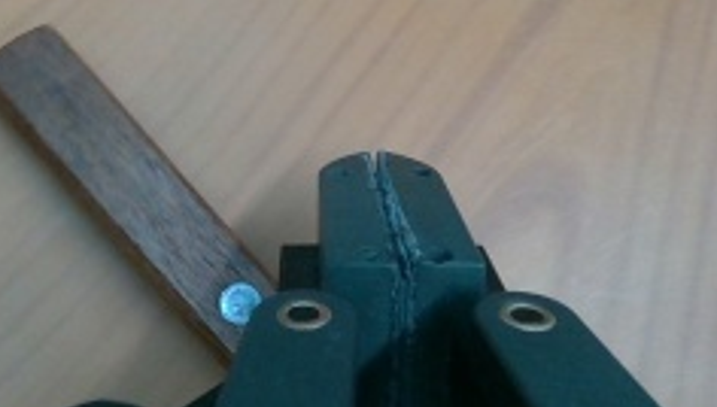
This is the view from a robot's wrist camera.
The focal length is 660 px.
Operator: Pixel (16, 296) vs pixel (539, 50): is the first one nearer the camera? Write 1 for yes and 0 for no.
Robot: 1
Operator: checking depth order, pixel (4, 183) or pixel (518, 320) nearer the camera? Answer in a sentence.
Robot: Pixel (518, 320) is closest.
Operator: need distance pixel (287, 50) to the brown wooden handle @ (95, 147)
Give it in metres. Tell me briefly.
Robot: Just about 0.044 m.
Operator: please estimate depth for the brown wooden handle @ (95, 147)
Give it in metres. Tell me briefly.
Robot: Around 0.108 m.
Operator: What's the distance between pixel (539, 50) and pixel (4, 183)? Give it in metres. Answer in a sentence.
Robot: The distance is about 0.111 m.
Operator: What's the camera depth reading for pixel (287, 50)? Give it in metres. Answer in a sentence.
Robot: The depth is 0.132 m.
